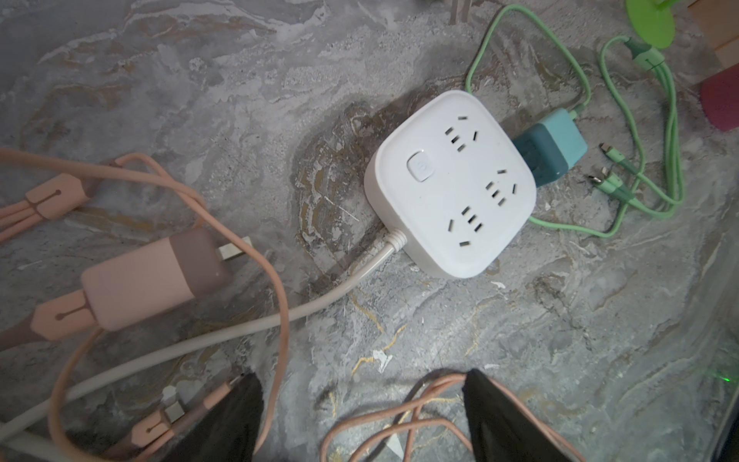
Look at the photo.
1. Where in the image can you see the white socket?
column 451, row 184
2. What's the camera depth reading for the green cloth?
I don't see any green cloth in this image.
